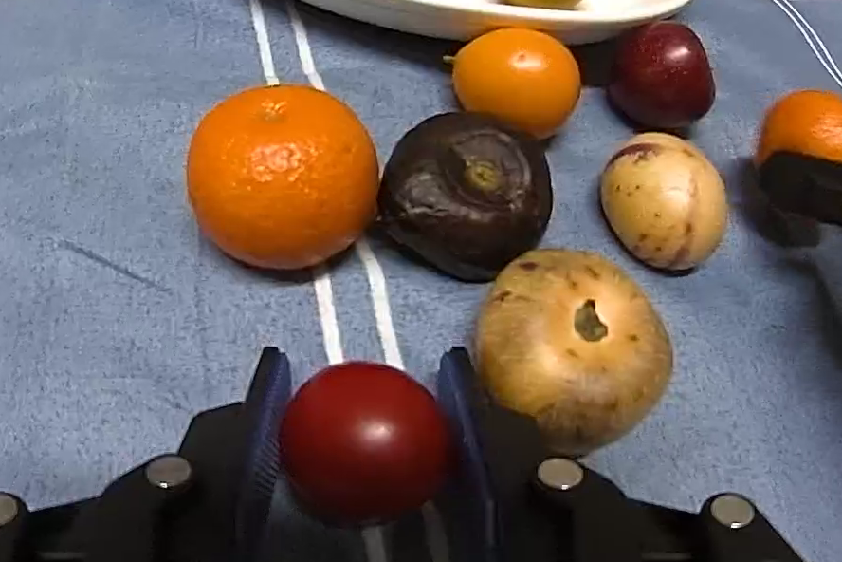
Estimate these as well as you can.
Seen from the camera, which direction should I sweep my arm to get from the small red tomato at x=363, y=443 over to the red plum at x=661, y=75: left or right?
right

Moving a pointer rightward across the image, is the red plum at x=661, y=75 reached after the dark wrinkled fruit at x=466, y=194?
yes

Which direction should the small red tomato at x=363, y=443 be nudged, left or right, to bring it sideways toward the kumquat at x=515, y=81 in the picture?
right

